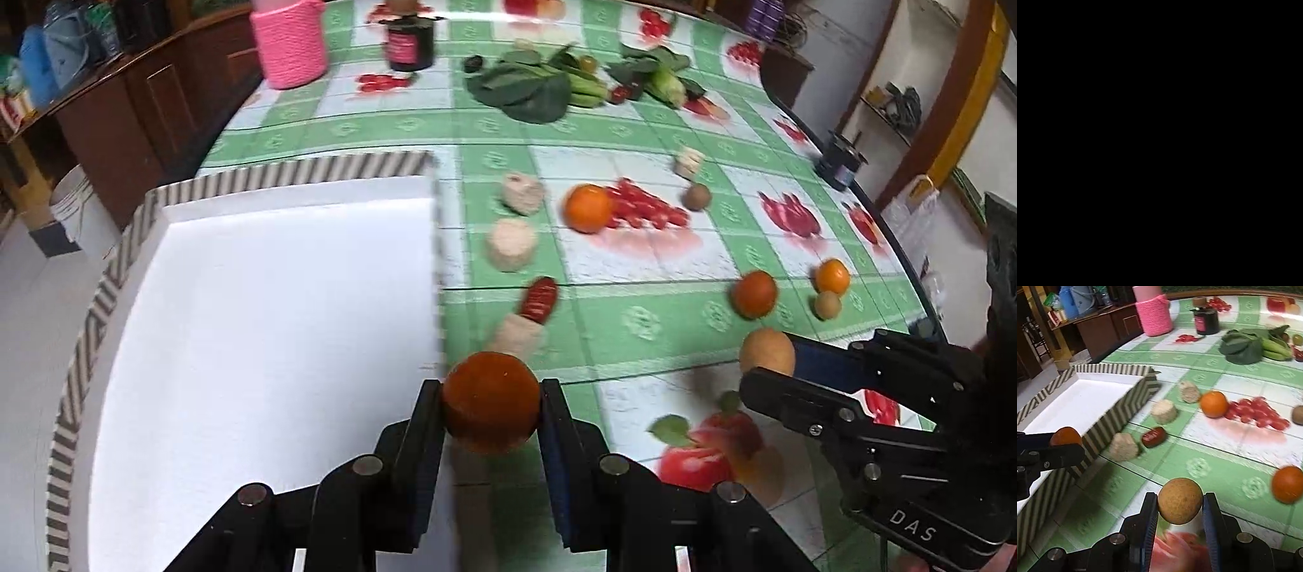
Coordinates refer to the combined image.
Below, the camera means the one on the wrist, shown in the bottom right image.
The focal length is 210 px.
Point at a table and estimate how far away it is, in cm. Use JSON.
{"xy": [1241, 449], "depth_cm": 20.6}
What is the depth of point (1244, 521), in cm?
15.8
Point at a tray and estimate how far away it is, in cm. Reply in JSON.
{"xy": [1091, 401], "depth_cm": 32.2}
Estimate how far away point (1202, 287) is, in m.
1.017
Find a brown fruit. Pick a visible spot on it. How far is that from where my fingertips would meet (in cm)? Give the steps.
Where the fingertips would meet: pixel (1180, 502), depth ≈ 12.9 cm
Brown fruit: pixel (1180, 505), depth ≈ 10.7 cm
Ahead = object depth - fingertip depth = 10.7 - 12.9 = -2.2 cm
Right of the fingertips ≈ 0.0 cm
Down from the fingertips ≈ -0.5 cm
Straight-line distance = √(ahead² + right² + down²) = √((-2.2)² + 0.0² + (-0.5)²) = 2.3 cm
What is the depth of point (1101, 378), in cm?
35.7
